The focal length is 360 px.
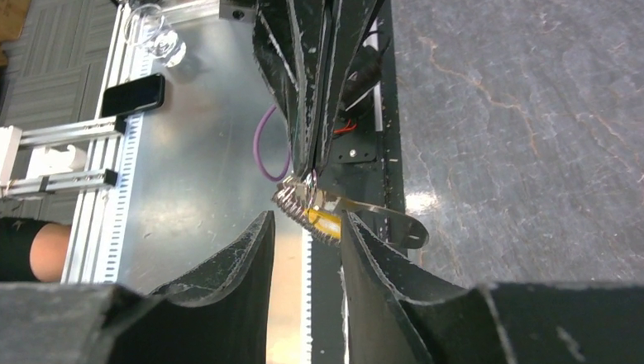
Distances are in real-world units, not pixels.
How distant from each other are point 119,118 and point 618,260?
83.7 centimetres

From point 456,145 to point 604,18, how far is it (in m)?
0.285

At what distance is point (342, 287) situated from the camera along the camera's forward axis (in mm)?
510

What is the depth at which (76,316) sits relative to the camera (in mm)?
31

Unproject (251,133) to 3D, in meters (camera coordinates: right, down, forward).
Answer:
(-0.124, -0.086, 0.622)

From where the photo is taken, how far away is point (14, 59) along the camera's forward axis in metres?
2.195

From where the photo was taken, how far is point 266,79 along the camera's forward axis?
18.0 cm

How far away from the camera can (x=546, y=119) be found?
0.509 m

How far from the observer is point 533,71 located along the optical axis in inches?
20.95

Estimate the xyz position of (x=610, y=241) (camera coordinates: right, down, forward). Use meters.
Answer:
(0.358, 0.074, 0.450)

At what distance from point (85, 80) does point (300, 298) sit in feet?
6.849

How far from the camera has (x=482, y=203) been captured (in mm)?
500

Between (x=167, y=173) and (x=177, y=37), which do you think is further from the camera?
(x=177, y=37)

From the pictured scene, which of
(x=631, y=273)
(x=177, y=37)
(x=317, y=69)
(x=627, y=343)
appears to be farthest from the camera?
(x=177, y=37)

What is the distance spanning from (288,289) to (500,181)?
34.1cm

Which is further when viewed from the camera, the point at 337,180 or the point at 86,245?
the point at 86,245

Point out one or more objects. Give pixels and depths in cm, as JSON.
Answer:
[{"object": "yellow key", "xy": [324, 220], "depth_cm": 17.8}]

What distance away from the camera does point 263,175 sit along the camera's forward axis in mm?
589
